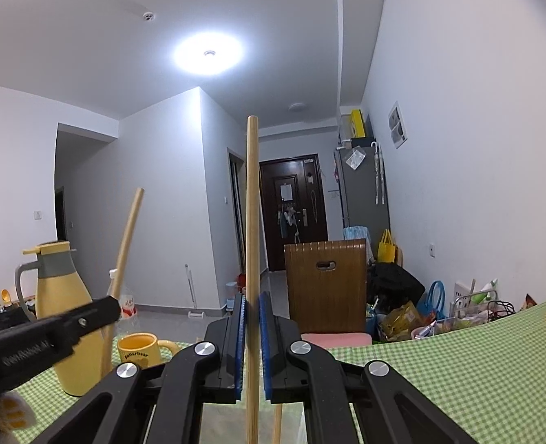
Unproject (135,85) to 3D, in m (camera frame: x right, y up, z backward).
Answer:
(-1.531, 1.612, -2.271)

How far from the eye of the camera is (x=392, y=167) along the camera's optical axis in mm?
2383

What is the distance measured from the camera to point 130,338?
470mm

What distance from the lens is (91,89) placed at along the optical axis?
79.68 inches

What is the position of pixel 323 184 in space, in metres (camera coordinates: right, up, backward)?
(0.953, 0.705, -4.606)

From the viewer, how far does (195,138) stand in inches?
104.96

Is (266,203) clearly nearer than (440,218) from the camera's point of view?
No

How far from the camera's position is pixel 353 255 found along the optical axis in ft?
3.694

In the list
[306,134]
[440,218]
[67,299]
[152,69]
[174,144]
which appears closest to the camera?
[67,299]

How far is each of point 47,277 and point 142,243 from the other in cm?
280.1

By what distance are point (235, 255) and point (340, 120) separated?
2530 millimetres

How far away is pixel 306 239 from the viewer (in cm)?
469.0

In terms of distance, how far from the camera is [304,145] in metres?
4.641

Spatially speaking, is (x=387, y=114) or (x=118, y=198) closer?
(x=387, y=114)

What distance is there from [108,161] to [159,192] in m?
1.142

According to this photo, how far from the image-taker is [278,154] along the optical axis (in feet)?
15.577

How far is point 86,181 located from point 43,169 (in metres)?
1.376

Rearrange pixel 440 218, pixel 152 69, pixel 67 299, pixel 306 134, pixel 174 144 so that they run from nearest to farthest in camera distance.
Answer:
pixel 67 299
pixel 440 218
pixel 152 69
pixel 174 144
pixel 306 134

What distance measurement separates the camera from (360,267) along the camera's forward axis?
3.623 ft

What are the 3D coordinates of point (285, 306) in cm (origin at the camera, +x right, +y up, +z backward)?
(15.5, -100.4, -288.3)

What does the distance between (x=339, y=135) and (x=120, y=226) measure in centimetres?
394.7

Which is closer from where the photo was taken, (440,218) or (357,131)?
(440,218)

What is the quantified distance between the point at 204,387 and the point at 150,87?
3201 millimetres
